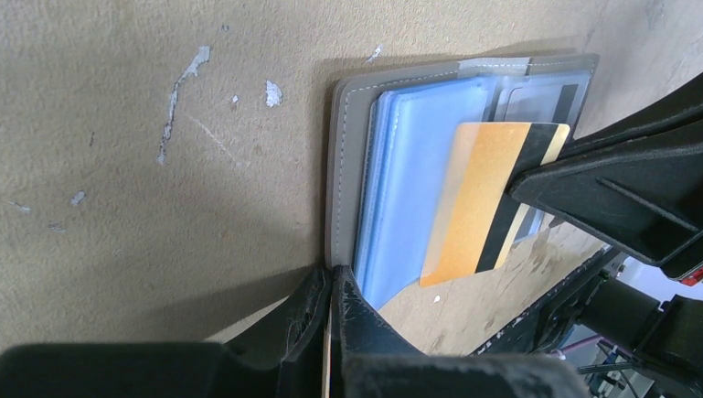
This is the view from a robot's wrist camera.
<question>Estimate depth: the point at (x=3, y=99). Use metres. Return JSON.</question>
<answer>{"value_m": 0.074}</answer>
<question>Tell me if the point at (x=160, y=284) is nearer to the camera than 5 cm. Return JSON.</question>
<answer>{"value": false}</answer>
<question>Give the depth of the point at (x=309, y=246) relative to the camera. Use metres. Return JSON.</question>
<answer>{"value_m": 0.142}</answer>
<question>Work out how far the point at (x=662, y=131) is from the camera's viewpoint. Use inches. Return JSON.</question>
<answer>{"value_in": 6.5}</answer>
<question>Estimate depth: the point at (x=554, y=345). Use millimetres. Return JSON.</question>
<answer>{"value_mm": 428}</answer>
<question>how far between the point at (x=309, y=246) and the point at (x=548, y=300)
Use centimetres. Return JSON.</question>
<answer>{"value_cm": 33.0}</answer>
